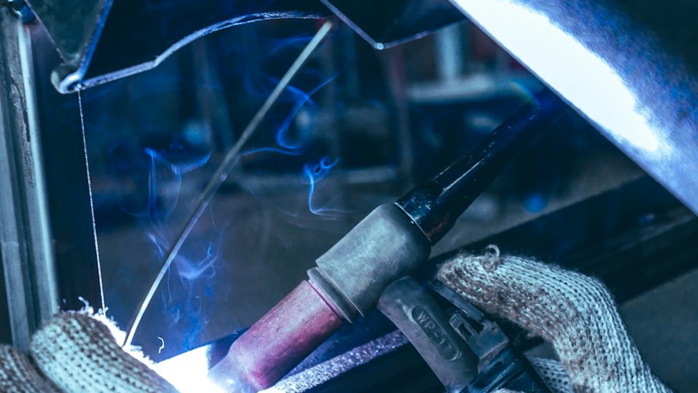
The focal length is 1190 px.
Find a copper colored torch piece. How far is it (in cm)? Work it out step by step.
Location: (277, 341)
Edge pixels: (222, 385), (327, 301)
Apparent size = sqrt((327 - 222)^2 + (385 - 301)^2) = 134 px
Real size: about 4.0 cm
Depth = focal length * real size / apparent size = 1190 * 4.0 / 134 = 35.5 cm
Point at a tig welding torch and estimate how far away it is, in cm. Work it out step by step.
Location: (374, 257)
Edge pixels: (224, 387), (557, 97)
Apparent size = sqrt((557 - 224)^2 + (387 - 97)^2) = 442 px
Real size: about 13.0 cm
Depth = focal length * real size / apparent size = 1190 * 13.0 / 442 = 35.0 cm
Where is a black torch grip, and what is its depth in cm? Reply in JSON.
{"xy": [499, 379], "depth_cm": 36.9}
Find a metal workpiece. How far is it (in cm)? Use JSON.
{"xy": [401, 375], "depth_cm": 42.5}
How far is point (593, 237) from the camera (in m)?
0.556
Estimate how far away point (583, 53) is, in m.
0.255
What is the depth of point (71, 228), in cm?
36.1
